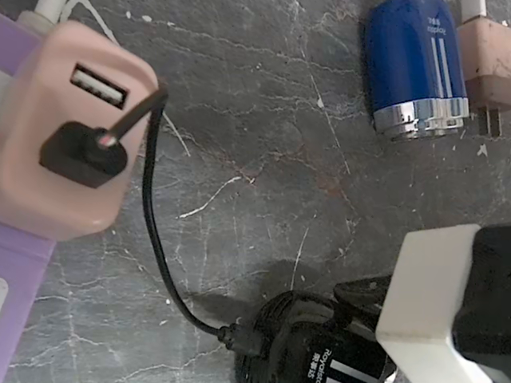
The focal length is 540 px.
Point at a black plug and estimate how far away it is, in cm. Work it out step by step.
Position in the image: (81, 151)
Edges: (72, 181), (98, 128)
Size in the image = sqrt((98 - 72)**2 + (181 - 128)**2) = 59 px
True size ~ 1.2 cm
Distance = focal length * true size / size in the image = 540 * 1.2 / 59 = 11.0 cm
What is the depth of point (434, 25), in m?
0.26
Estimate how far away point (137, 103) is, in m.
0.12
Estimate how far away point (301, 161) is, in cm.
25.0
